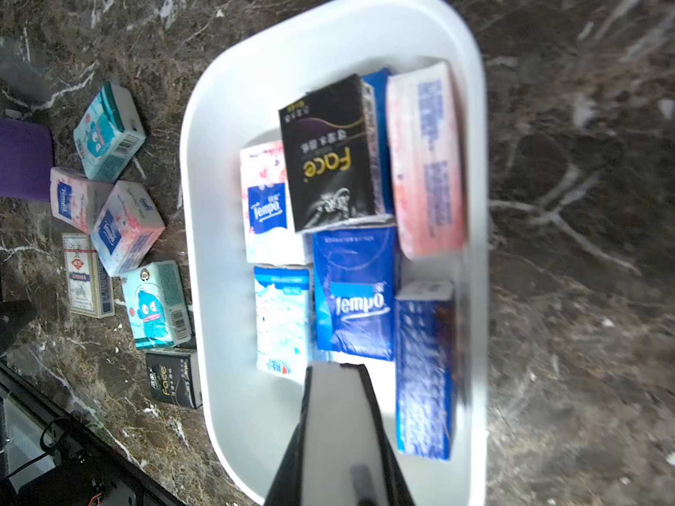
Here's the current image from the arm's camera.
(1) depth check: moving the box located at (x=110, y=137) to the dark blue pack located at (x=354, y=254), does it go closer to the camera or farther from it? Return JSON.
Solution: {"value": "closer"}
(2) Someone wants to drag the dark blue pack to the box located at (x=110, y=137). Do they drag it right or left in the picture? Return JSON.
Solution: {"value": "left"}
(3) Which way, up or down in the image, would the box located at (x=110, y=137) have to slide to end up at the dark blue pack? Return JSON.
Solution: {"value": "down"}
